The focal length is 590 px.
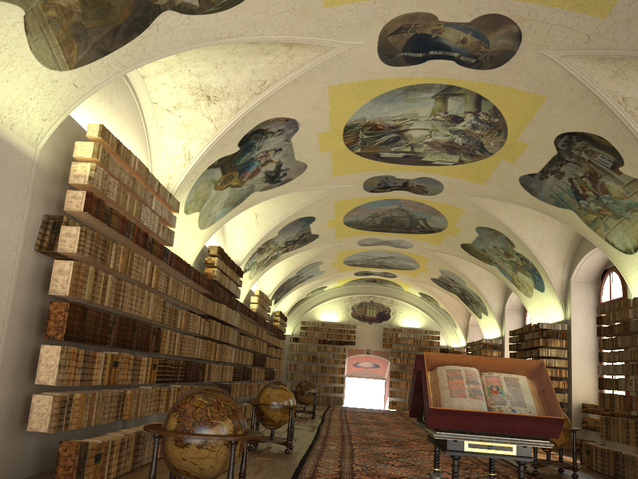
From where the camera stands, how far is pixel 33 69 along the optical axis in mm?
6889

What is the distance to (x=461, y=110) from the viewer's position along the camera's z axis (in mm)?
12865

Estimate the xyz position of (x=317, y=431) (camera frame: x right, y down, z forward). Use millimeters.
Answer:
(-39, 5713, 17531)

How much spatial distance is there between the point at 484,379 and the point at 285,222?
14078mm

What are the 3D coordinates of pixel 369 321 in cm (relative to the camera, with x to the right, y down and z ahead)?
(311, 510, 3667)

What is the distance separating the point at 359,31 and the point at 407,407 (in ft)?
91.5

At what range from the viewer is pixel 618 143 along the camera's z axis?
1168cm

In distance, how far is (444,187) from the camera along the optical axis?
17699 mm

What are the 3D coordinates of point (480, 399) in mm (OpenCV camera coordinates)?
(1543, 1537, 5654)

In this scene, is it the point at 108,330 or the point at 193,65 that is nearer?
the point at 108,330

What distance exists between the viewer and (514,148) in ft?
45.7

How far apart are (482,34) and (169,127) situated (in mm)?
6033

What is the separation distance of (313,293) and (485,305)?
12.0 m

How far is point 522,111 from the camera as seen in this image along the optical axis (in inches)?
482

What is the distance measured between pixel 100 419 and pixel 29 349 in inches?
62.2

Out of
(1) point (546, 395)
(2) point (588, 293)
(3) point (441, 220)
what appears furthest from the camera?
(3) point (441, 220)

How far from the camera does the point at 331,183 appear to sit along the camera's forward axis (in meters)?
17.4

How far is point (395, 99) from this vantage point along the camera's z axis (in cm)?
1257

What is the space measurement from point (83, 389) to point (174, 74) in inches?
221

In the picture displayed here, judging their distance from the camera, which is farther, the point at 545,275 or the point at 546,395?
the point at 545,275

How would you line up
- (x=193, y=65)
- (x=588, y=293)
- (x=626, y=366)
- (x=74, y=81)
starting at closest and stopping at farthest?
(x=74, y=81)
(x=193, y=65)
(x=626, y=366)
(x=588, y=293)

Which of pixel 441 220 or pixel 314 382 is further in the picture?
pixel 314 382

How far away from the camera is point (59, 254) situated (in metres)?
7.97
